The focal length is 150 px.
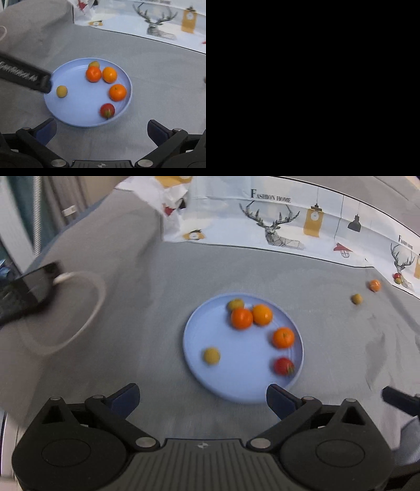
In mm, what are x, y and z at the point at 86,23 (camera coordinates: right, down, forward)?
(-70, -248, 567)

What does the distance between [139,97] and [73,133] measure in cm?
16.3

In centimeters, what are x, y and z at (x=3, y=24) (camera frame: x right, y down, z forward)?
(-25.7, -15.6, 29.8)

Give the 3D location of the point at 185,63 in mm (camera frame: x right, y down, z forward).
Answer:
(255, -64, 405)

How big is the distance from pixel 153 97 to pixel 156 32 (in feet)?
1.035

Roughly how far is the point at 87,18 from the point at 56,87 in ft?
1.273

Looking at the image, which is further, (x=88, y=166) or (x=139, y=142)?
(x=139, y=142)

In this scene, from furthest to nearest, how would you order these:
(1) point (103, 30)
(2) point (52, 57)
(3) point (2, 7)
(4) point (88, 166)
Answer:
(3) point (2, 7), (1) point (103, 30), (2) point (52, 57), (4) point (88, 166)

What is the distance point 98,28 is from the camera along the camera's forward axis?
54.4 centimetres

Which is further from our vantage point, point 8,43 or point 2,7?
point 2,7

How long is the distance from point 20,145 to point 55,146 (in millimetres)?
199

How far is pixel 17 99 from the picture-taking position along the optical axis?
320 mm

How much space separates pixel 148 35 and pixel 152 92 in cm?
26.8

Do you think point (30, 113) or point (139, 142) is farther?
point (30, 113)

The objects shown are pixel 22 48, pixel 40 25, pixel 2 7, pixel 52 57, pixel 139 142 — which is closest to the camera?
pixel 139 142

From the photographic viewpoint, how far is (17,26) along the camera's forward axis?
1.055ft

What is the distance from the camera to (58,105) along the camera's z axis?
310mm

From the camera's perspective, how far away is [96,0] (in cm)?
59.7

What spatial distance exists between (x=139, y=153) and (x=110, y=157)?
5.4 cm

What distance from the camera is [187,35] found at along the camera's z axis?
506mm

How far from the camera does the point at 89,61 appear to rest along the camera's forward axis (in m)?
0.386

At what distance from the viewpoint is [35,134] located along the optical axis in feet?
0.288

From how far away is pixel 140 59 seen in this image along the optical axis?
0.418 m
